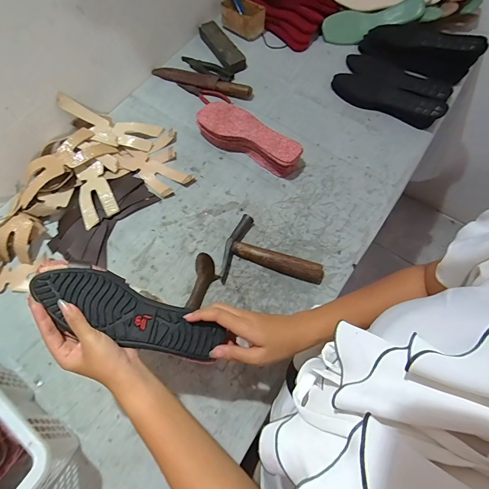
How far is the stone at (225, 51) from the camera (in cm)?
84.2
